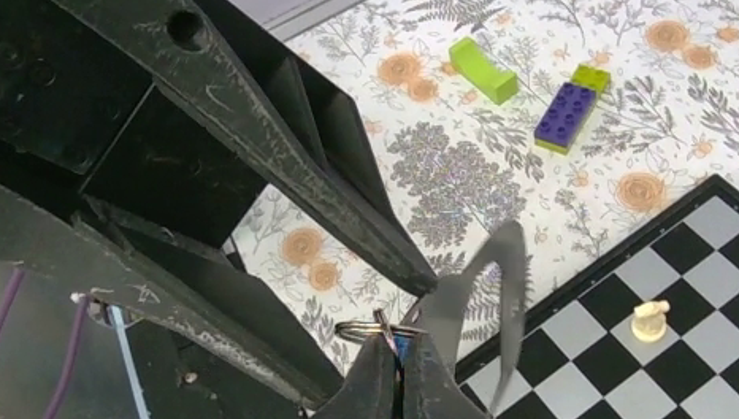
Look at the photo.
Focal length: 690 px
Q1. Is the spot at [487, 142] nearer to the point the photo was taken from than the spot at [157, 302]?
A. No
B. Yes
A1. A.

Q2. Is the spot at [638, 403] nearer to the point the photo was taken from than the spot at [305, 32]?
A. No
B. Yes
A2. B.

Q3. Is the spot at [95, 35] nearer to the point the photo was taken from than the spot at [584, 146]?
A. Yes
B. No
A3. A.

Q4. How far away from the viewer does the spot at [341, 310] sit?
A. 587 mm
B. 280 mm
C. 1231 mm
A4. A.

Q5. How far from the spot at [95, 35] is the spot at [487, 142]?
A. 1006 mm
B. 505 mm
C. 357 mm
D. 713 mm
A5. B.

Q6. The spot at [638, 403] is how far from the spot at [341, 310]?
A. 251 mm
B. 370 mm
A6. A.

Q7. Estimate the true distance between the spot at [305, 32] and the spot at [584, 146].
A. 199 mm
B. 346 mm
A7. B.

